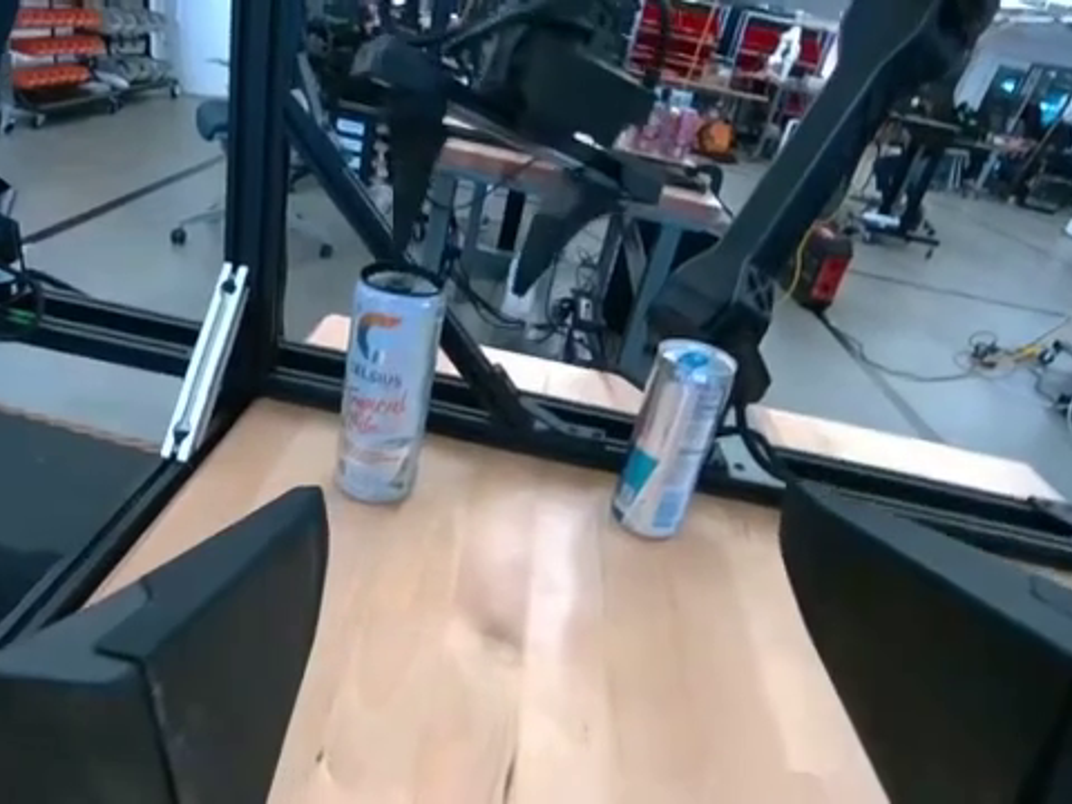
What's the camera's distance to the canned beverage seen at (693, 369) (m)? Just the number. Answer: 0.468
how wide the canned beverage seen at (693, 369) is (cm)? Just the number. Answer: 5.2
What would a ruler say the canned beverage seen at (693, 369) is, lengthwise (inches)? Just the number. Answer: 5.5
